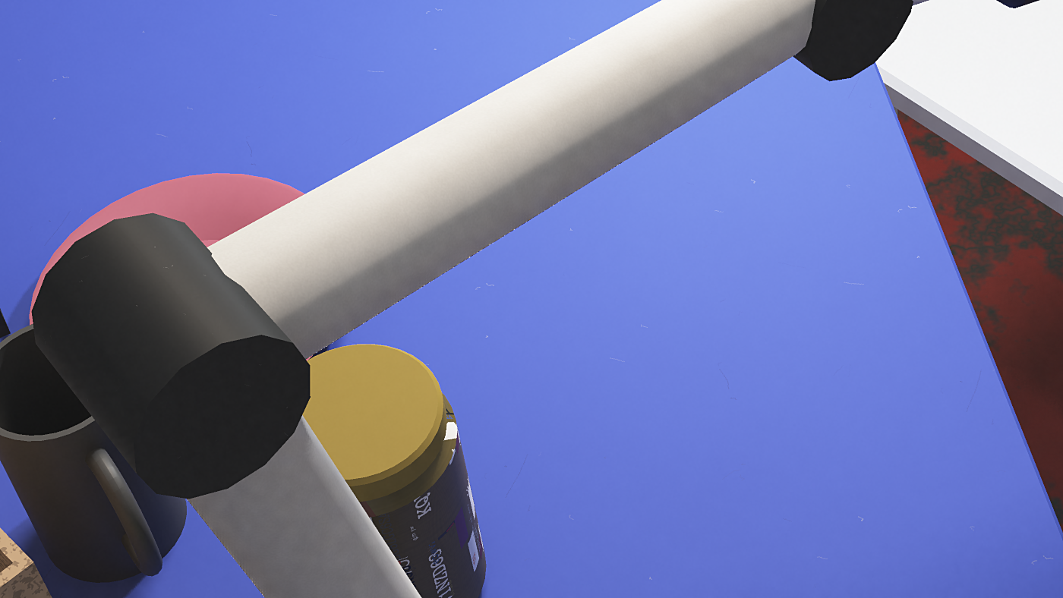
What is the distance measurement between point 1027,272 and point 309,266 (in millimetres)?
1557

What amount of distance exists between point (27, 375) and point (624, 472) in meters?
0.28

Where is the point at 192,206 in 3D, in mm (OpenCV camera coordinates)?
(-180, -49, 1083)

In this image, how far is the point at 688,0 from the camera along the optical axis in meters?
0.70

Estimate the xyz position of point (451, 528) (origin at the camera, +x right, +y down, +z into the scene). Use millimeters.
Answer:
(-34, 97, 858)

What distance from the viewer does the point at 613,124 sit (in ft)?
2.13

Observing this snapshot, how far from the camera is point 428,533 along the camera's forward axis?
0.85 metres

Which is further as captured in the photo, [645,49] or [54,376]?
[54,376]

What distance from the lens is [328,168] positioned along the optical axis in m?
1.11

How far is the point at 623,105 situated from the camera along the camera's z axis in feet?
2.15

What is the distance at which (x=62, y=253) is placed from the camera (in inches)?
41.87

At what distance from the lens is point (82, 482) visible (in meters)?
0.89

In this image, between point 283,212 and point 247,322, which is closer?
point 247,322

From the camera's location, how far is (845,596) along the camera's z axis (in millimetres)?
897

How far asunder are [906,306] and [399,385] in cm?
29.0

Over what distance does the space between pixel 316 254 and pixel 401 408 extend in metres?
0.28

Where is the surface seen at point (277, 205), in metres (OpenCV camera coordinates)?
(-0.134, -0.049, 1.074)

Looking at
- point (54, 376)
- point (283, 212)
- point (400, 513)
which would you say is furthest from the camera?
point (54, 376)

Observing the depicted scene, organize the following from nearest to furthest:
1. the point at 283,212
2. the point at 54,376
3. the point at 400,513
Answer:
the point at 283,212 < the point at 400,513 < the point at 54,376

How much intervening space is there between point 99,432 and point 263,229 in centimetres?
33.6

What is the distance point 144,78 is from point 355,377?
1.295 feet

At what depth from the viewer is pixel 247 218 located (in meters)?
1.08
